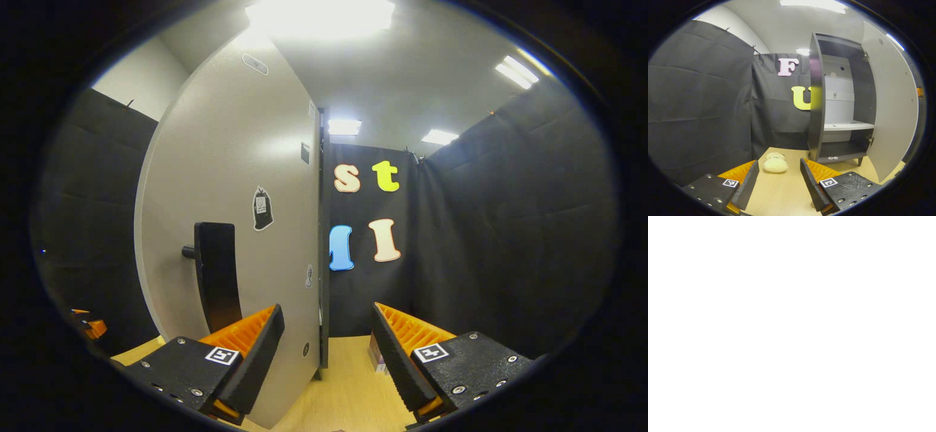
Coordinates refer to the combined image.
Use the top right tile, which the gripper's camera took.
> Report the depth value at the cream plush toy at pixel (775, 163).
Around 45.5 centimetres.
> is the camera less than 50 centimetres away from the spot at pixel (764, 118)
Nope.
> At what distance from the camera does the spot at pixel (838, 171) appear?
Around 44.9 centimetres.
